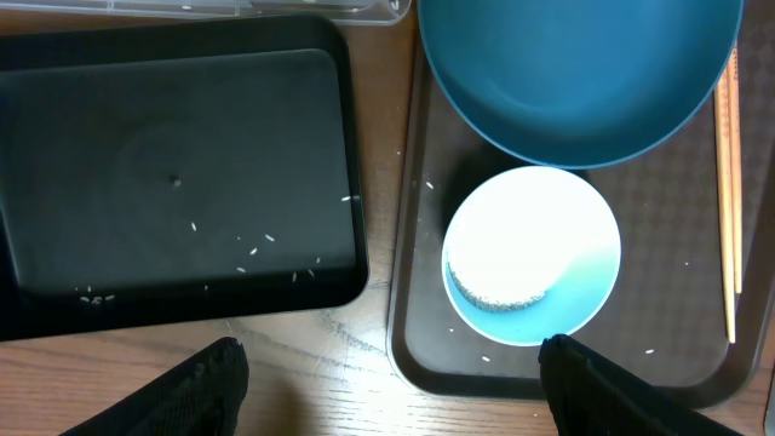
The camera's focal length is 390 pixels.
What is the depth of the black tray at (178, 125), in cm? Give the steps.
Real size: about 20.3 cm
Edges: (163, 27), (185, 319)
Size in pixels = sqrt((185 - 163)^2 + (319 - 27)^2) = 293 px
Depth = focal length * real size / size in pixels = 390 * 20.3 / 293 = 27.0 cm
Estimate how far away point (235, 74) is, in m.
0.275
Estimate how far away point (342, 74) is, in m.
0.277
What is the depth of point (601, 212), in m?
0.260
